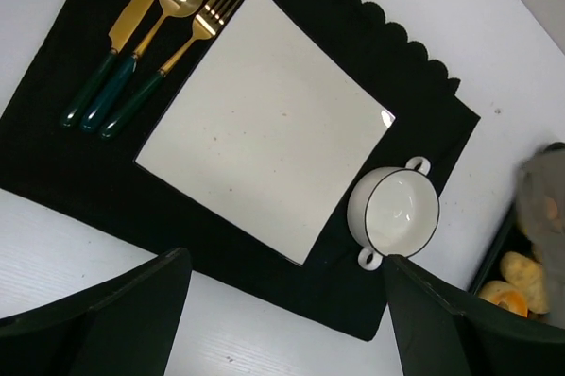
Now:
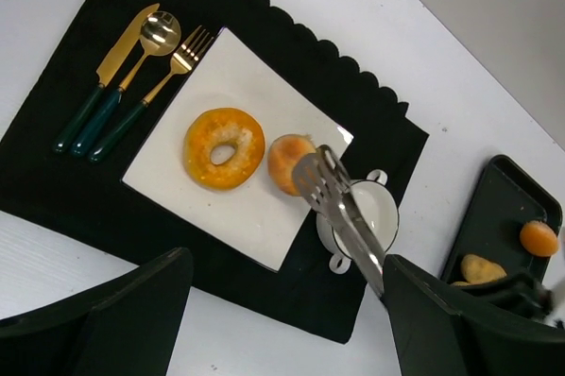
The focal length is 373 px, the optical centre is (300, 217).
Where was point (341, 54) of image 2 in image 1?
[388, 19]
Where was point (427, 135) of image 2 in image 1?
[478, 118]
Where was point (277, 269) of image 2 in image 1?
[301, 262]
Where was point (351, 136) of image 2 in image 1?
[393, 117]
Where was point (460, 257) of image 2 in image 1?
[501, 254]
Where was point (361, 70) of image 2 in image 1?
[409, 39]
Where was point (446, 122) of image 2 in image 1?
[500, 102]
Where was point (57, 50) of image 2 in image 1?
[63, 8]
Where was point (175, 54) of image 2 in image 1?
[197, 16]
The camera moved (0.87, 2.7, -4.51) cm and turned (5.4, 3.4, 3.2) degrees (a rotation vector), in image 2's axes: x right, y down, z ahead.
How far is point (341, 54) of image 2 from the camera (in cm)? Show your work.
Same point in image 1: (388, 19)
Lens distortion: small
With the camera's turn undone = (388, 19) rotated by (-5.4, -3.4, -3.2) degrees = (352, 60)
Parallax in x = 352 - 341 = 11 px
Pixels from centre = 352 - 300 = 52 px
Depth = (focal length * move right - pixels from centre * move ahead) / parallax = (373 * 0.87 - 52 * (-4.51)) / 11 = (324.51 - (-234.52)) / 11 = 559.03 / 11 = 50.8 cm
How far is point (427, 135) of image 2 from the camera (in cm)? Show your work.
Same point in image 1: (478, 118)
Lens distortion: small
With the camera's turn undone = (478, 118) rotated by (-5.4, -3.4, -3.2) degrees = (444, 148)
Parallax in x = 444 - 427 = 17 px
Pixels from centre = 444 - 300 = 144 px
Depth = (focal length * move right - pixels from centre * move ahead) / parallax = (373 * 0.87 - 144 * (-4.51)) / 17 = (324.51 - (-649.44)) / 17 = 973.95 / 17 = 57.3 cm
